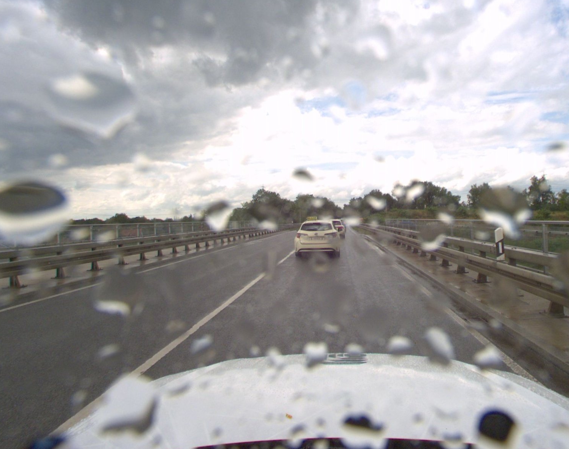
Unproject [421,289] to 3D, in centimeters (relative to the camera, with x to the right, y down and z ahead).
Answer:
(284, 132, 730)

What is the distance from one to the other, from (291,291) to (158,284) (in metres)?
3.44

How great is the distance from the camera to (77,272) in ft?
37.4

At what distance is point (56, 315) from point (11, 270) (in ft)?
9.42

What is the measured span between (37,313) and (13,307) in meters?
0.97

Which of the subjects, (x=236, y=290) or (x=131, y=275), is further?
(x=131, y=275)

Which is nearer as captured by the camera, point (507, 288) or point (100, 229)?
point (507, 288)

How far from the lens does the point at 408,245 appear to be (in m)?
15.2

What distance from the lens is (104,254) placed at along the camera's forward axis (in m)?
11.7

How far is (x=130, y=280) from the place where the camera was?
9933 mm

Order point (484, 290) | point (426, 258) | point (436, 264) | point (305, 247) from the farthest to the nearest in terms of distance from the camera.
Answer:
point (305, 247)
point (426, 258)
point (436, 264)
point (484, 290)

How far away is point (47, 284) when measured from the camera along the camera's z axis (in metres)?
9.46

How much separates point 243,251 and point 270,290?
930 cm

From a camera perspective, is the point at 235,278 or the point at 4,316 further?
the point at 235,278

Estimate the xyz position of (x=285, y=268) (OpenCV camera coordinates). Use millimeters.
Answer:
(95, 1293, 11074)

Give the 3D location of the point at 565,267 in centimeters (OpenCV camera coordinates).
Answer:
(365, 56, 438)

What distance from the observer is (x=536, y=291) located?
4.67 metres

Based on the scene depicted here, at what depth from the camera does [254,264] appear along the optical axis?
490 inches

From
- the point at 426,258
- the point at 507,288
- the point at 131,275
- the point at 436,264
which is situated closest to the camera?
the point at 507,288

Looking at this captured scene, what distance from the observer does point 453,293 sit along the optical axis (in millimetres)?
6752

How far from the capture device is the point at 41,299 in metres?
7.97

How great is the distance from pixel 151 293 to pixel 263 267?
4.00 m

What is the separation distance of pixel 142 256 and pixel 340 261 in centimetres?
727
